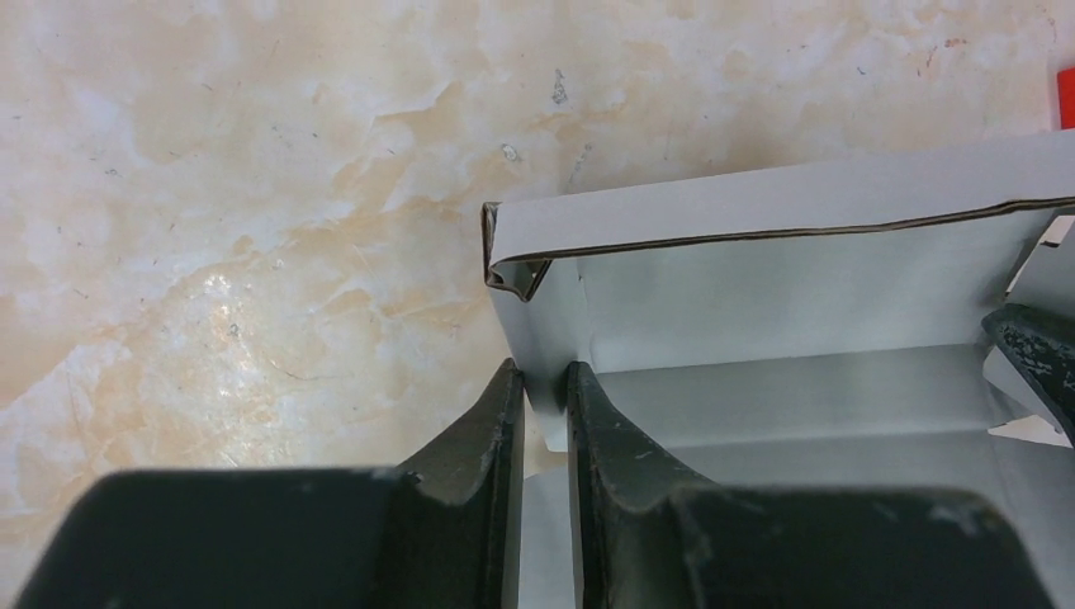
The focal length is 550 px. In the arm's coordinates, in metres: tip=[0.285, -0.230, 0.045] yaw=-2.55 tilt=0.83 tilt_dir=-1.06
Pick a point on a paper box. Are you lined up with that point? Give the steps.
Paper box: pixel (771, 298)
Spot straight below the gripper: (538, 359)
Gap right in the picture ≈ 0.064 m
Gap up in the picture ≈ 0.021 m
Picture right, in the arm's axes = (cos(yaw), sin(yaw)) = (cos(-2.55), sin(-2.55)) = (-0.830, -0.558)
Picture up, in the arm's axes = (-sin(yaw), cos(yaw)) = (0.558, -0.830)
Move = gap right × picture right + gap up × picture up = 0.064 × (-0.830, -0.558) + 0.021 × (0.558, -0.830) = (-0.041, -0.053) m
New position = tip + move = (0.285, -0.230) + (-0.041, -0.053) = (0.244, -0.283) m
Length of the move = √((-0.041)² + (-0.053)²) = 0.067 m
Lined up (within 0.02 m)? 0.067 ≥ 0.02, so no
